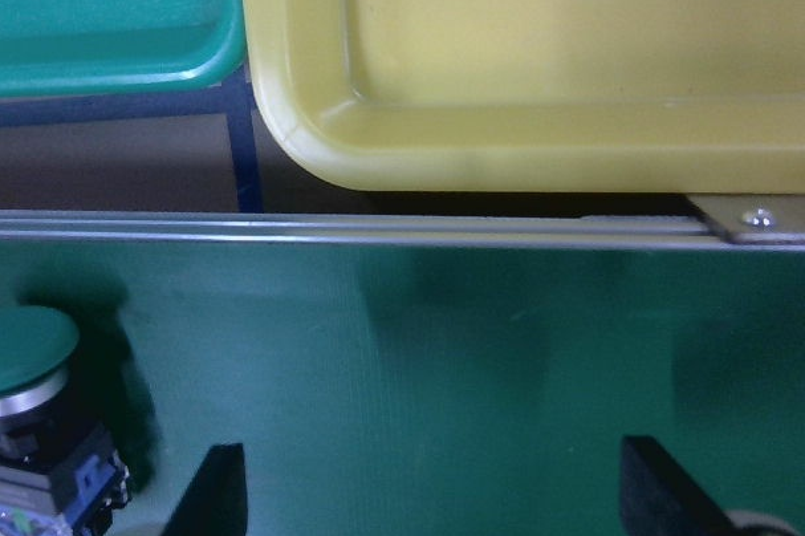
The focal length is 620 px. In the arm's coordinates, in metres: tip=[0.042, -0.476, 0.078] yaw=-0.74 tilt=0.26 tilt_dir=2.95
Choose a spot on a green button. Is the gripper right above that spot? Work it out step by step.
Green button: at (7, 348)
Going straight down, the gripper lands at: (435, 428)
Offset right in the picture ≈ -0.127 m
Offset up in the picture ≈ 0.019 m
Picture right, in the arm's axes = (cos(yaw), sin(yaw)) = (cos(-0.74), sin(-0.74)) = (0.738, -0.674)
Picture up, in the arm's axes = (-sin(yaw), cos(yaw)) = (0.674, 0.738)
Move = offset right · picture right + offset up · picture up = -0.127 · (0.738, -0.674) + 0.019 · (0.674, 0.738) = (-0.081, 0.100) m
Goal = tip + move = (0.042, -0.476) + (-0.081, 0.100) = (-0.039, -0.376) m
Distance to move = √((-0.081)² + 0.100²) = 0.129 m
Lined up (within 0.02 m)? 0.129 ≥ 0.02, so no
